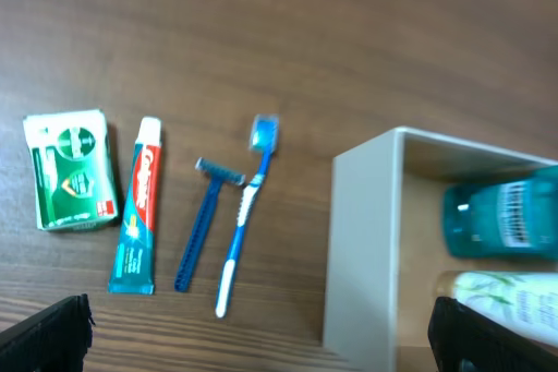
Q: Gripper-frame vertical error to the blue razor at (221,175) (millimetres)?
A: The up/down move of the end effector in its own frame that lines it up with the blue razor at (221,175) is 55 mm down.
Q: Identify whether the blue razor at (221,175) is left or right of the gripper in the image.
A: Confirmed: left.
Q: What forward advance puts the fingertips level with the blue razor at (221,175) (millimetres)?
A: 215 mm in the pointing direction.
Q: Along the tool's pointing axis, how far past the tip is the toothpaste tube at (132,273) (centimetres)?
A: The toothpaste tube at (132,273): 15.4 cm.
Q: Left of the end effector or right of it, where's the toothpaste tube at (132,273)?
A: Pretty sure it's left.
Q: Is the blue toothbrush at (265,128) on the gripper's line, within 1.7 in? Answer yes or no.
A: yes
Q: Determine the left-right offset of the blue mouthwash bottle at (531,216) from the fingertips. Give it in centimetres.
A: Estimate: 22.7 cm to the right.
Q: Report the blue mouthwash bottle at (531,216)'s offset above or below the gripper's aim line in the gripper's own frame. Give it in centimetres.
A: Go 7.9 cm down.
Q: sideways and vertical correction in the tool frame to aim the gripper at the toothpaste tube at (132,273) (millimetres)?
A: Move the gripper 104 mm to the left and 114 mm down.
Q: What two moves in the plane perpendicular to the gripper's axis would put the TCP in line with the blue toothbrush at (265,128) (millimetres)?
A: The alignment correction needed for the blue toothbrush at (265,128) in the tool frame is 3 mm to the right and 25 mm down.
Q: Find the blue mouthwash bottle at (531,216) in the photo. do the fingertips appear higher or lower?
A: The fingertips are lower in the photo.
